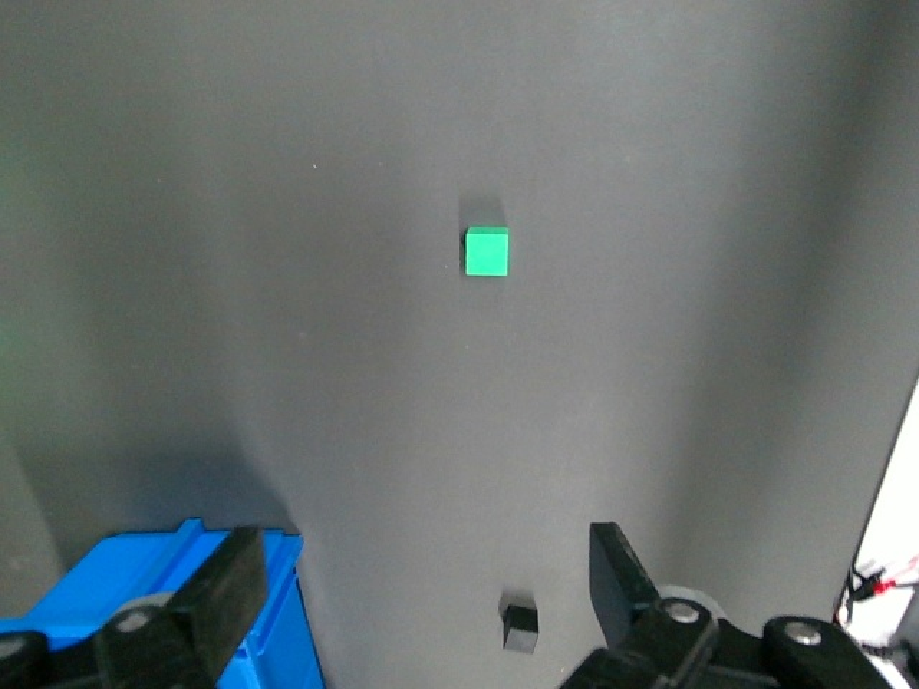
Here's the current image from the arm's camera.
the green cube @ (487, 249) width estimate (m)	0.036
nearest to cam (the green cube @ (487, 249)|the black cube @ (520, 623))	green cube
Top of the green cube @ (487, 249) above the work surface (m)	0.029
